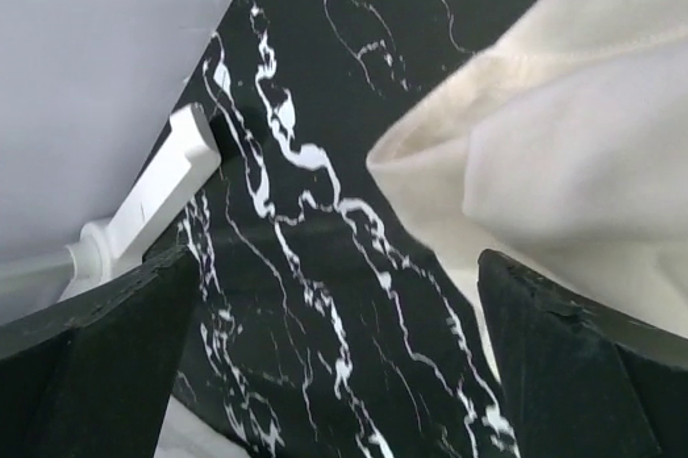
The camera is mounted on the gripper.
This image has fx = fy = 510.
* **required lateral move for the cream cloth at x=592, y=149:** right
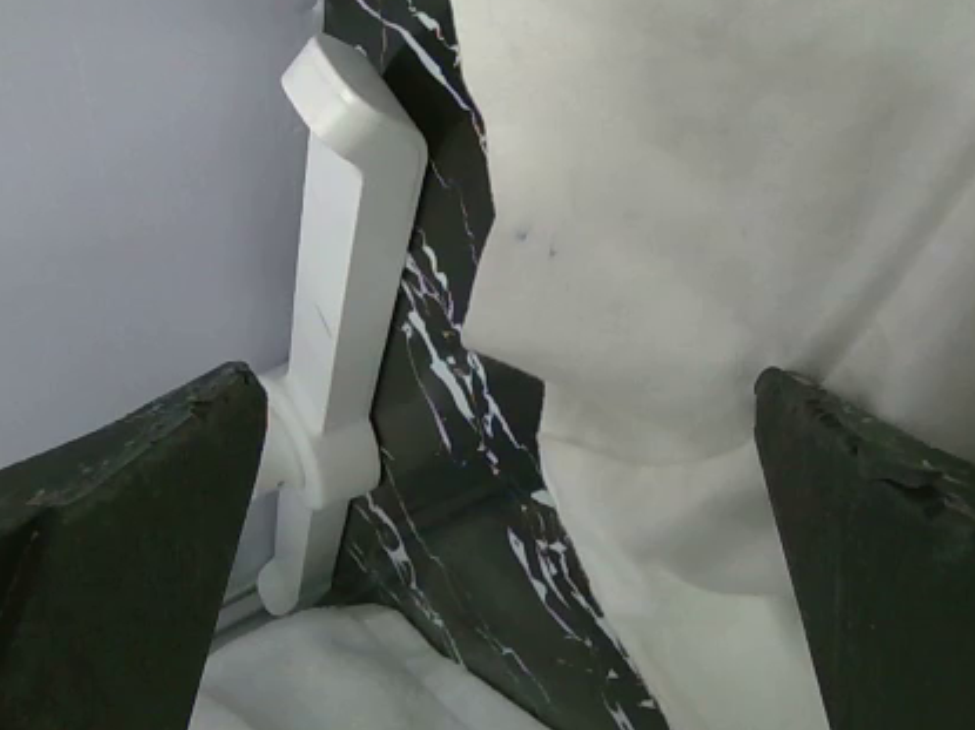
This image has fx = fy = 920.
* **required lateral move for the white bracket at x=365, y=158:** left
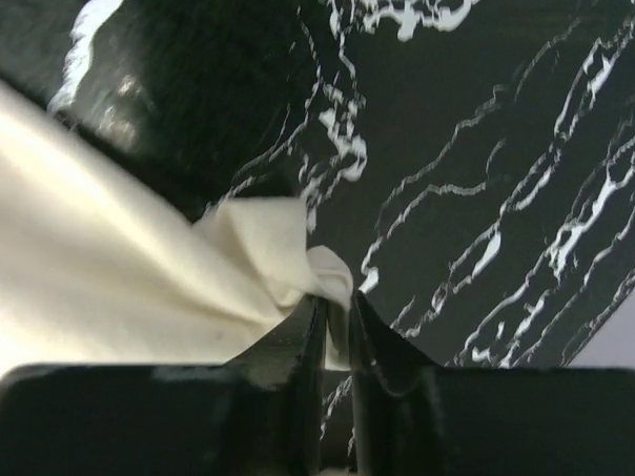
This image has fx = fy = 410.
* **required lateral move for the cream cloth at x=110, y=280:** left
